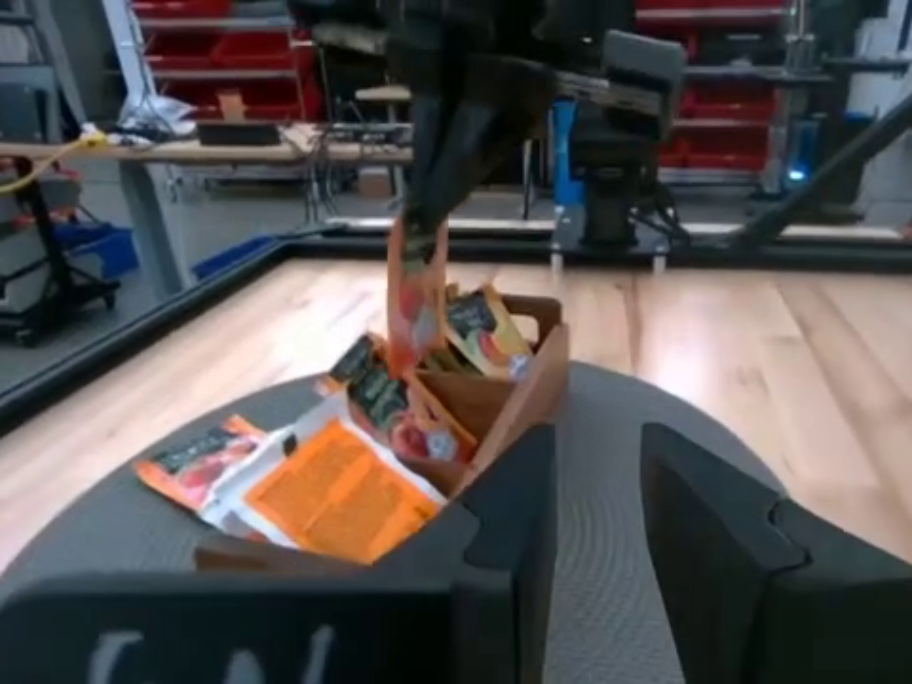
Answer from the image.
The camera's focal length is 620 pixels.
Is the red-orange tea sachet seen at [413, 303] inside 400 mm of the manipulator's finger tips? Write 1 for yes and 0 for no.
1

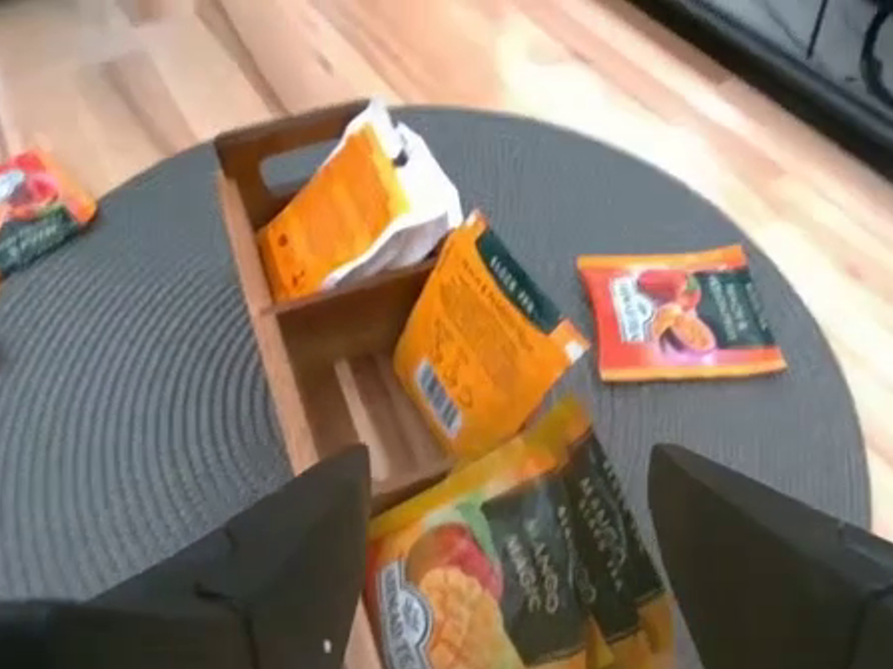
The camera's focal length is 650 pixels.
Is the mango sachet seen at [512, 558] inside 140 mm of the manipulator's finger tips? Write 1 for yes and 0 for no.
1

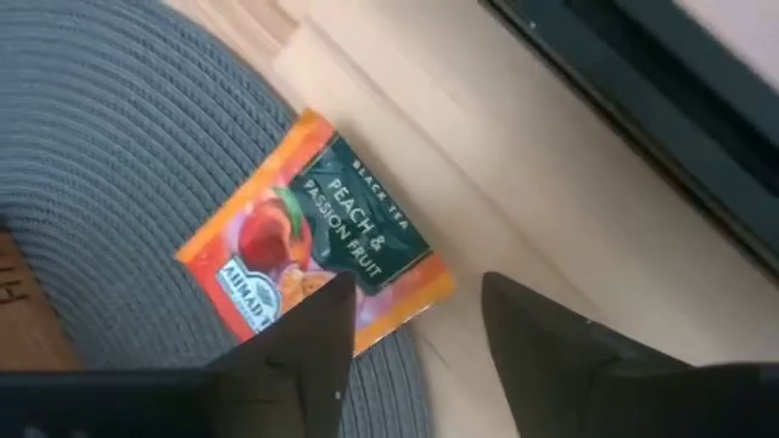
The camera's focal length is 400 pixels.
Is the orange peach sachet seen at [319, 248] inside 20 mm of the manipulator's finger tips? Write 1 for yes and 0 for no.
0

